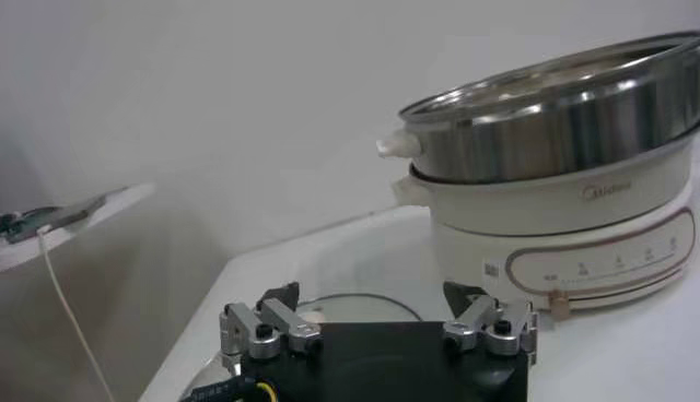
In this picture, how far from the camera is the spot at pixel (146, 293)? Answer: 818 millimeters
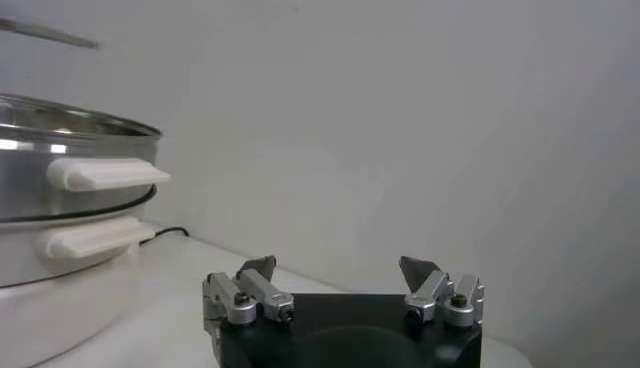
In this picture, how far from the camera is the spot at pixel (535, 221)? Answer: 488 millimeters
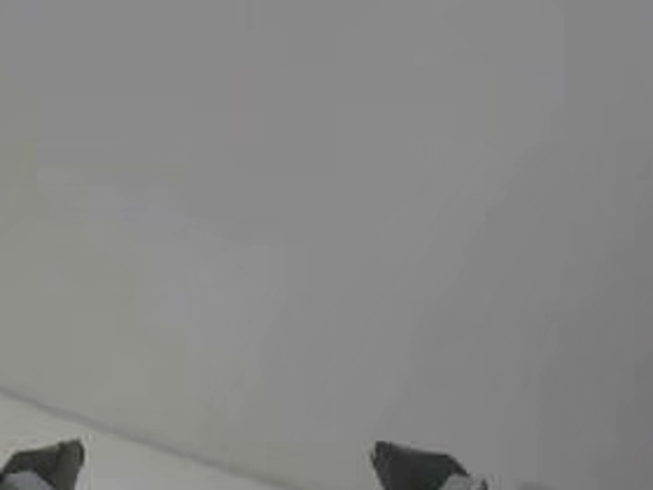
In this picture, how far from the camera is the spot at pixel (591, 33)? Answer: 538 millimeters
